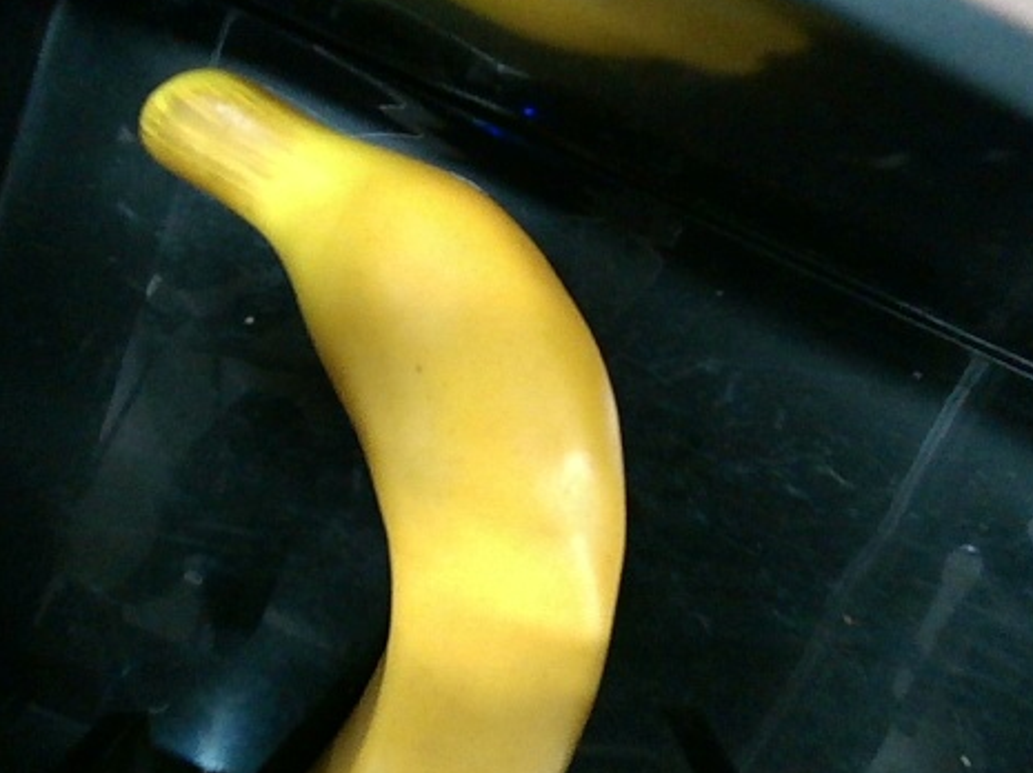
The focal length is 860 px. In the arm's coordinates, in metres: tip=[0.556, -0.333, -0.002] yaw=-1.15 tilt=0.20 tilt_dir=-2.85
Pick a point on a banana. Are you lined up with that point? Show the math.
Banana: at (449, 336)
Going straight down, the gripper lands at: (410, 728)
Offset right in the picture ≈ 0.010 m
Offset up in the picture ≈ 0.082 m
Picture right, in the arm's axes = (cos(yaw), sin(yaw)) = (cos(-1.15), sin(-1.15)) = (0.408, -0.913)
Picture up, in the arm's axes = (-sin(yaw), cos(yaw)) = (0.913, 0.408)
Move = offset right × picture right + offset up × picture up = 0.010 × (0.408, -0.913) + 0.082 × (0.913, 0.408) = (0.079, 0.024) m
New position = tip + move = (0.556, -0.333) + (0.079, 0.024) = (0.635, -0.309) m
Distance to move = √(0.079² + 0.024²) = 0.083 m
Lined up (within 0.02 m)? 0.083 ≥ 0.02, so no
